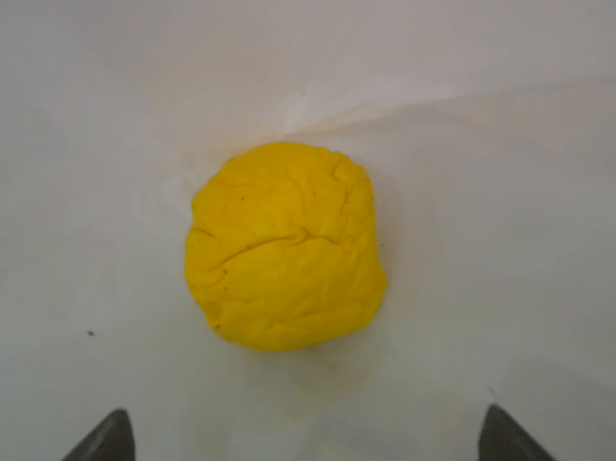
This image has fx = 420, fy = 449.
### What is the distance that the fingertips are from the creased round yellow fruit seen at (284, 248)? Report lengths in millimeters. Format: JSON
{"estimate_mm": 59}

